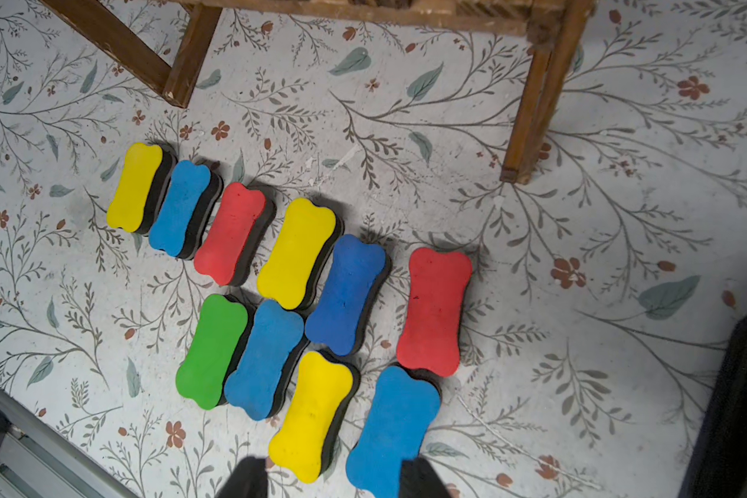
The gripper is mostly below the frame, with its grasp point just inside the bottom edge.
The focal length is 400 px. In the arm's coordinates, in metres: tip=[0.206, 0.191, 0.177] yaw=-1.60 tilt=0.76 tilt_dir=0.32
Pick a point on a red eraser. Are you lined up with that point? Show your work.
Red eraser: at (438, 274)
Going straight down, the gripper lands at: (416, 406)
Offset right in the picture ≈ 0.017 m
Offset up in the picture ≈ 0.073 m
Picture right, in the arm's axes = (cos(yaw), sin(yaw)) = (cos(-1.60), sin(-1.60)) = (-0.029, -1.000)
Picture up, in the arm's axes = (-sin(yaw), cos(yaw)) = (1.000, -0.029)
Move = offset right × picture right + offset up × picture up = 0.017 × (-0.029, -1.000) + 0.073 × (1.000, -0.029) = (0.073, -0.019) m
Target = tip + move = (0.206, 0.191) + (0.073, -0.019) = (0.279, 0.172) m
Distance to move = √(0.073² + (-0.019)²) = 0.075 m
Lined up (within 0.02 m)? 0.075 ≥ 0.02, so no
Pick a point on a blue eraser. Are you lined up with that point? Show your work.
Blue eraser: at (407, 399)
Going straight down, the gripper lands at: (416, 406)
Offset right in the picture ≈ -0.005 m
Offset up in the picture ≈ 0.003 m
Picture right, in the arm's axes = (cos(yaw), sin(yaw)) = (cos(-1.60), sin(-1.60)) = (-0.029, -1.000)
Picture up, in the arm's axes = (-sin(yaw), cos(yaw)) = (1.000, -0.029)
Move = offset right × picture right + offset up × picture up = -0.005 × (-0.029, -1.000) + 0.003 × (1.000, -0.029) = (0.003, 0.005) m
Target = tip + move = (0.206, 0.191) + (0.003, 0.005) = (0.209, 0.196) m
Distance to move = √(0.003² + 0.005²) = 0.006 m
Lined up (within 0.02 m)? 0.006 < 0.02, so yes
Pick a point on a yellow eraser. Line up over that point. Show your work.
Yellow eraser: at (301, 448)
Going straight down, the gripper lands at: (416, 406)
Offset right in the picture ≈ -0.073 m
Offset up in the picture ≈ -0.027 m
Picture right, in the arm's axes = (cos(yaw), sin(yaw)) = (cos(-1.60), sin(-1.60)) = (-0.029, -1.000)
Picture up, in the arm's axes = (-sin(yaw), cos(yaw)) = (1.000, -0.029)
Move = offset right × picture right + offset up × picture up = -0.073 × (-0.029, -1.000) + (-0.027) × (1.000, -0.029) = (-0.025, 0.074) m
Target = tip + move = (0.206, 0.191) + (-0.025, 0.074) = (0.181, 0.265) m
Distance to move = √((-0.025)² + 0.074²) = 0.078 m
Lined up before the move (within 0.02 m)? 0.078 ≥ 0.02, so no
